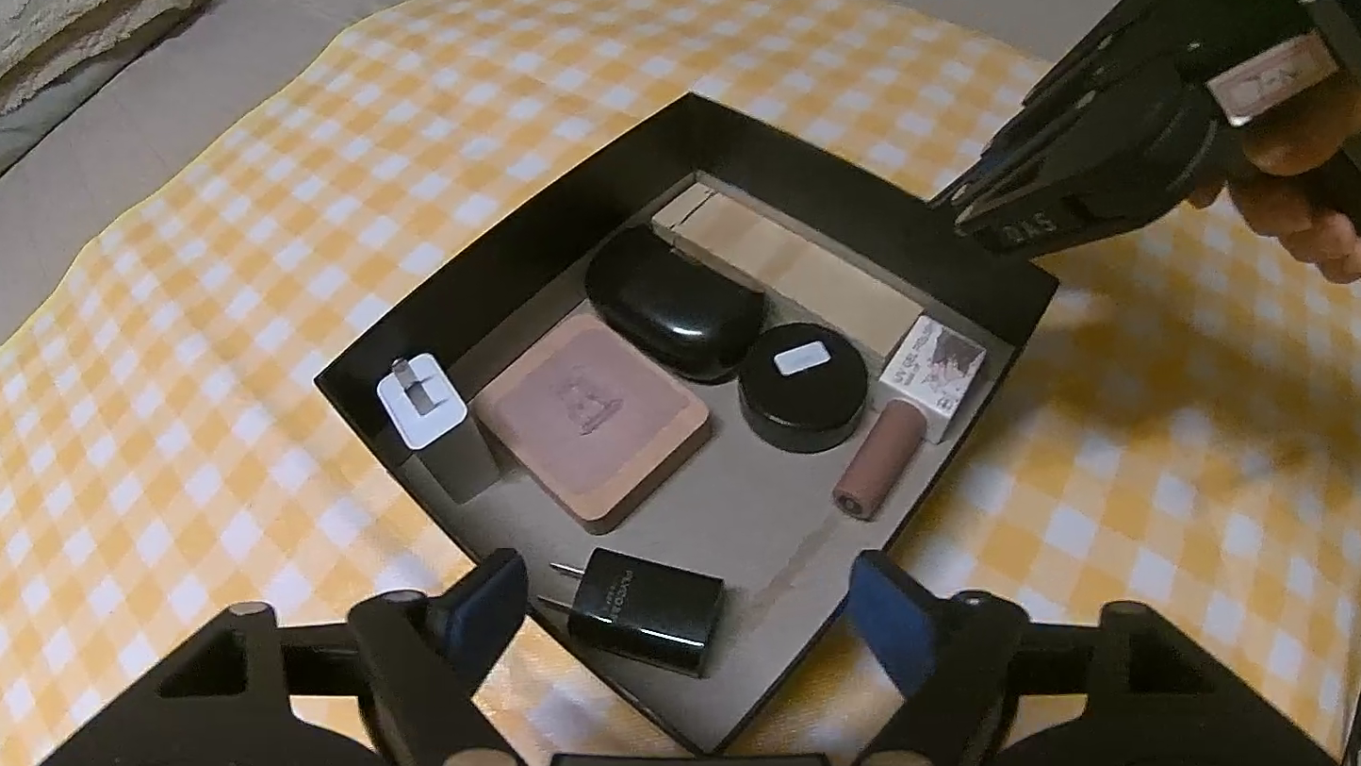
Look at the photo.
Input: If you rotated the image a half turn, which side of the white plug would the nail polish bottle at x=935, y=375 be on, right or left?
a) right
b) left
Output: b
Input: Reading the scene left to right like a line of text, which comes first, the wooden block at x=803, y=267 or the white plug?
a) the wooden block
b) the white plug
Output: b
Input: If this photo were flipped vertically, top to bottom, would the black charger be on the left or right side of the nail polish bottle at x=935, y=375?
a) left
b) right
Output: a
